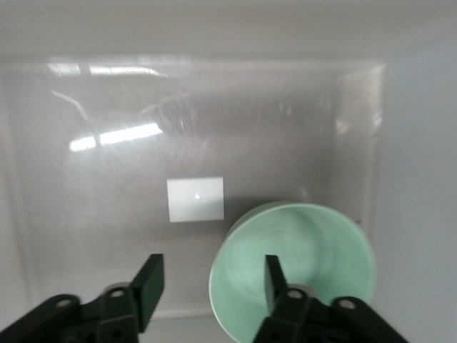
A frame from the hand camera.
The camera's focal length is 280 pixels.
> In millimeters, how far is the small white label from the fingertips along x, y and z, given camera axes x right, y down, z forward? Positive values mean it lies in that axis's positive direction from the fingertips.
(-19, -41, 67)
